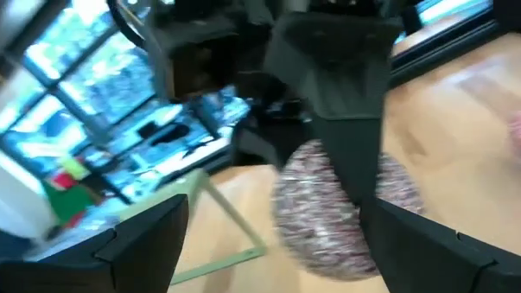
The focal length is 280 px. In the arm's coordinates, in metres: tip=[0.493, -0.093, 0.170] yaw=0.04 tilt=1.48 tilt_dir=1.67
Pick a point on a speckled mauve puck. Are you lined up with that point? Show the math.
Speckled mauve puck: pixel (316, 215)
Where the gripper would land if lowered straight down: (284, 222)
Offset right in the picture ≈ 0.013 m
Offset up in the picture ≈ -0.003 m
Picture right, in the arm's axes = (cos(yaw), sin(yaw)) = (cos(0.04), sin(0.04)) = (0.999, 0.040)
Picture up, in the arm's axes = (-sin(yaw), cos(yaw)) = (-0.040, 0.999)
Move = offset right × picture right + offset up × picture up = 0.013 × (0.999, 0.040) + (-0.003) × (-0.040, 0.999) = (0.013, -0.002) m
New position = tip + move = (0.493, -0.093) + (0.013, -0.002) = (0.506, -0.095) m
Distance to move = √(0.013² + (-0.002)²) = 0.013 m
Lined up (within 0.02 m)? 0.013 < 0.02, so yes
